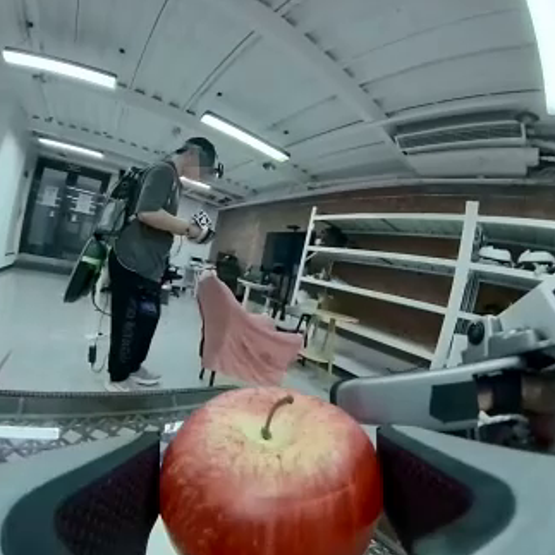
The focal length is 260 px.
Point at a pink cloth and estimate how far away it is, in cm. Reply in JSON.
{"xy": [244, 344], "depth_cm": 155.6}
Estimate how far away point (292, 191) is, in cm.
485.9
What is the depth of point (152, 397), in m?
0.48
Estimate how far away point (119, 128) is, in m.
3.65
